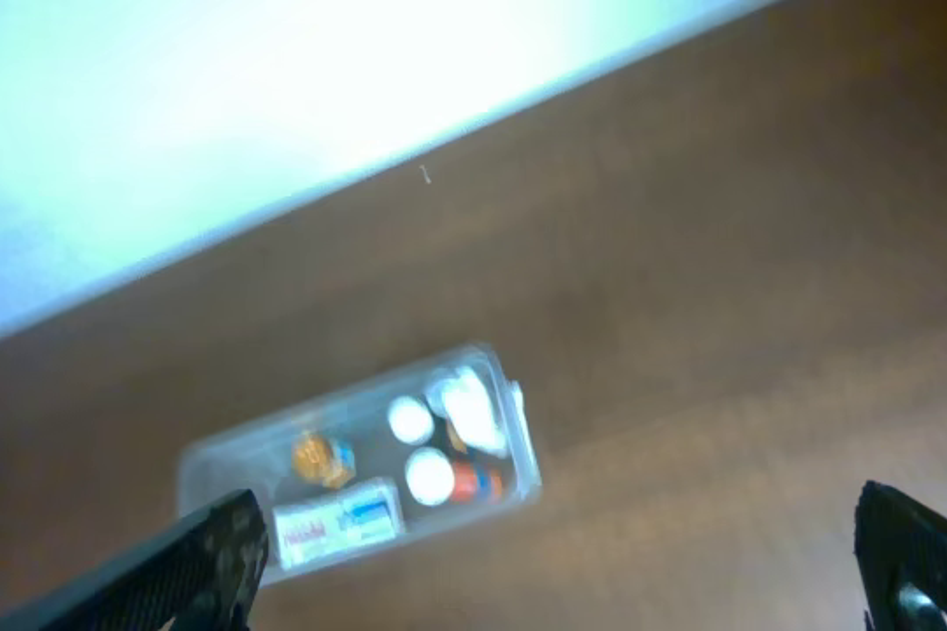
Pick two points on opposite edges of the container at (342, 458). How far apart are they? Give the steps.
Physical size ≈ 15.7 cm
Opposite edges: (329, 394), (382, 548)
Size in pixels = √((382 − 329)² + (548 − 394)²) = 163 px
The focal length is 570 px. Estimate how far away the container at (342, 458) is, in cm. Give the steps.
Distance = focal length × physical size ÷ size in pixels = 570 × 15.7 ÷ 163 = 54.9 cm
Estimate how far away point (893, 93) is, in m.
0.574
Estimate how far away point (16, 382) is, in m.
0.738
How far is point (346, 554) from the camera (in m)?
0.550
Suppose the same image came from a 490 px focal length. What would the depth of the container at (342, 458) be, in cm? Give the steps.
Distance = focal length × physical size ÷ size in pixels = 490 × 15.7 ÷ 163 = 47.2 cm
